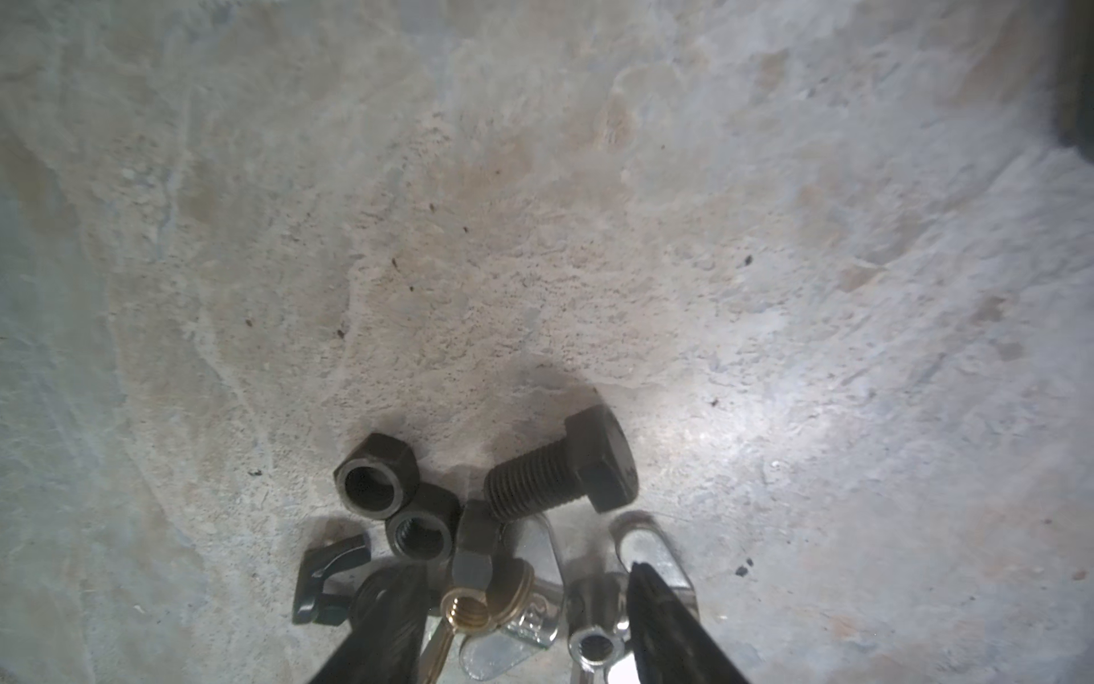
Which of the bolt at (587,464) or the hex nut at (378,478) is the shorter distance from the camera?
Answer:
It's the bolt.
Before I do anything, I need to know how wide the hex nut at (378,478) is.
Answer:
Something like 2.4 centimeters.
